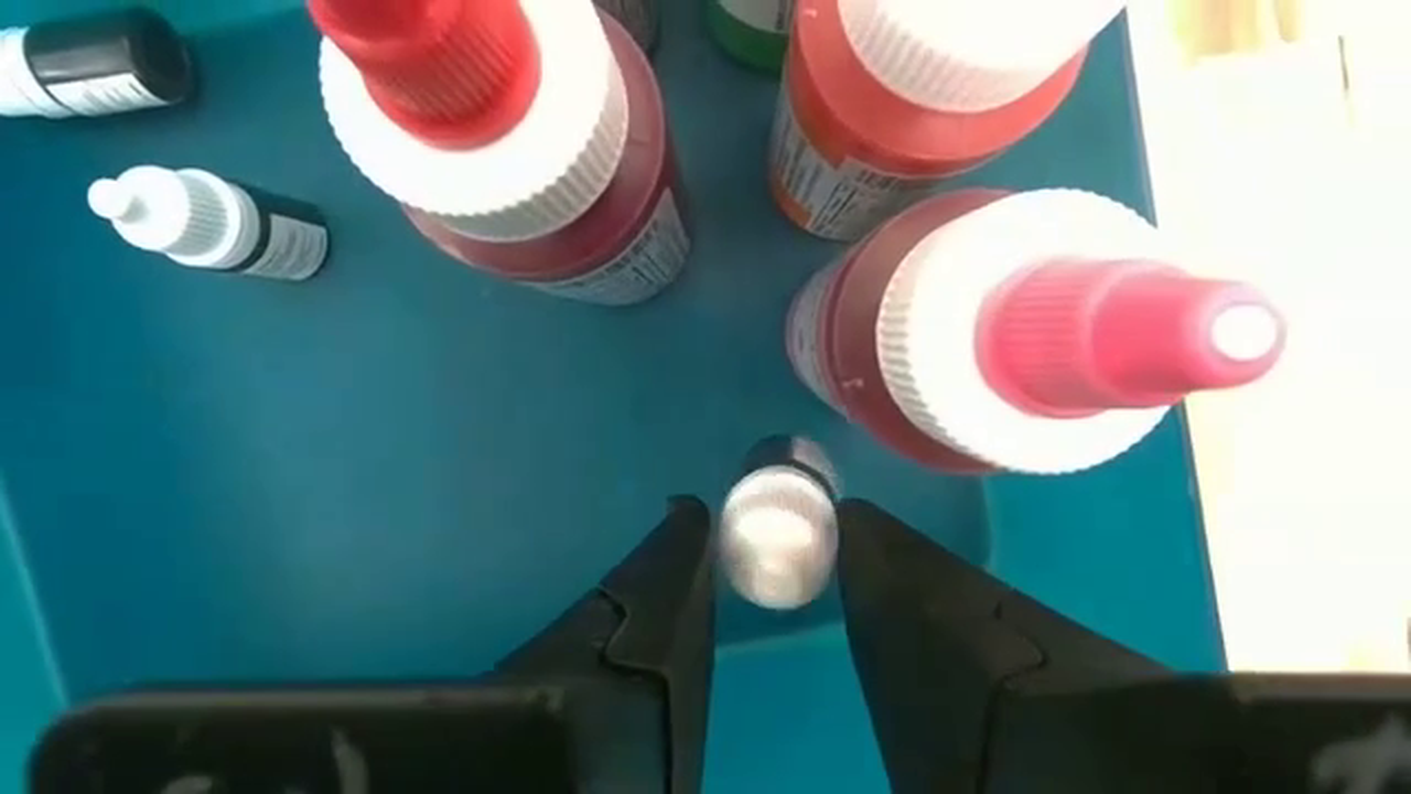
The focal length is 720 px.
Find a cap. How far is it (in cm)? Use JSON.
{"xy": [957, 54], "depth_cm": 6.6}
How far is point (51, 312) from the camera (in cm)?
17.1
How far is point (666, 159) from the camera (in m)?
0.092
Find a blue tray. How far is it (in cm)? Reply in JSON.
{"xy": [340, 464], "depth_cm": 17.2}
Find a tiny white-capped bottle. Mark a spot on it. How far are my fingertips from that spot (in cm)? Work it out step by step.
Where the fingertips would meet: at (776, 522), depth ≈ 10.9 cm
Tiny white-capped bottle: at (223, 228), depth ≈ 13.2 cm
Forward = object depth - fingertip depth = 13.2 - 10.9 = 2.3 cm
Right of the fingertips ≈ -10.1 cm
Down from the fingertips ≈ -5.1 cm
Distance = √(forward² + right² + down²) = √(2.3² + (-10.1)² + (-5.1)²) = 11.5 cm
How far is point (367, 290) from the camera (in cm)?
16.8
